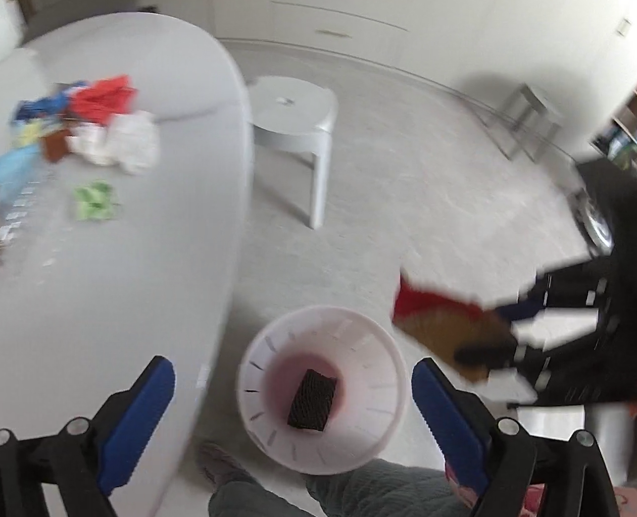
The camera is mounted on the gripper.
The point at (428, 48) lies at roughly 4.8 ft from the camera.
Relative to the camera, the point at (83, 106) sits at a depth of 0.8 ft.
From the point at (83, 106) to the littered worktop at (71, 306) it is 0.7 ft.
